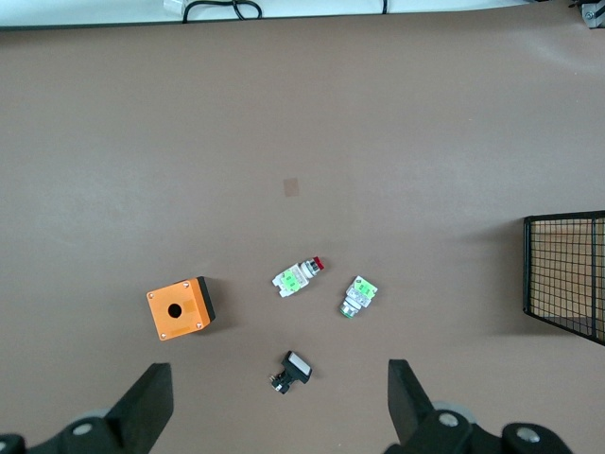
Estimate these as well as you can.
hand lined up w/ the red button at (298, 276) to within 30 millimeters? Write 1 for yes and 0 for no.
0
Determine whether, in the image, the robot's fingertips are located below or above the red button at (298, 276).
In the image, the robot's fingertips are below the red button at (298, 276).
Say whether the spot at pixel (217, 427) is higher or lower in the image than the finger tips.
In the image, the spot at pixel (217, 427) appears lower than the finger tips.
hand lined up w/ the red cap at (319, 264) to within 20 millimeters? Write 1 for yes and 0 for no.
0
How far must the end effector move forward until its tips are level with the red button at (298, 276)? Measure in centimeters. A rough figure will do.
That'd be 42 centimeters.
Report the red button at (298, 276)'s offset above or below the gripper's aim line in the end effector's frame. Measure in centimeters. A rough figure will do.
You'd move 5 centimeters down.
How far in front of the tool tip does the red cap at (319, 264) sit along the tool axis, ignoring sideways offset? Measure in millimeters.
Around 420 millimeters to go.
